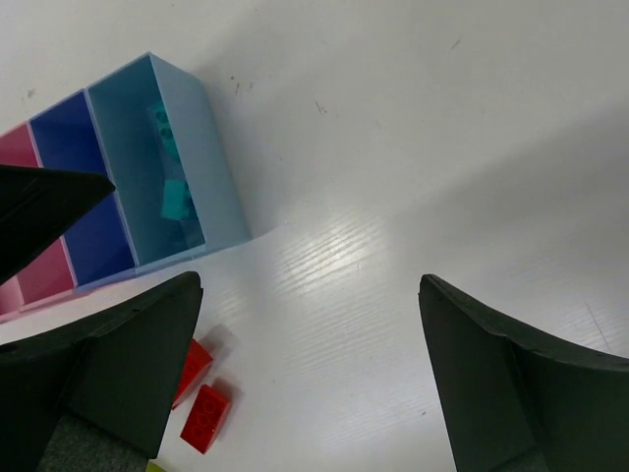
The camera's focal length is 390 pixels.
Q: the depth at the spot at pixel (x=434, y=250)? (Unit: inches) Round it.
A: Somewhere near 13 inches.
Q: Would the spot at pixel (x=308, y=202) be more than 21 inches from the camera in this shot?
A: no
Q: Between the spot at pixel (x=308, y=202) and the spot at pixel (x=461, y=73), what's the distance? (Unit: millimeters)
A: Estimated: 165 millimeters.
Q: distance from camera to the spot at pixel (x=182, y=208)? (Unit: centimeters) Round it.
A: Depth: 31 centimeters.
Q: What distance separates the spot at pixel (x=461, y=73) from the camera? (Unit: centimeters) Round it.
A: Looks like 30 centimeters.
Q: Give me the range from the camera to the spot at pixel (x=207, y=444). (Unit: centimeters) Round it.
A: Roughly 37 centimeters.
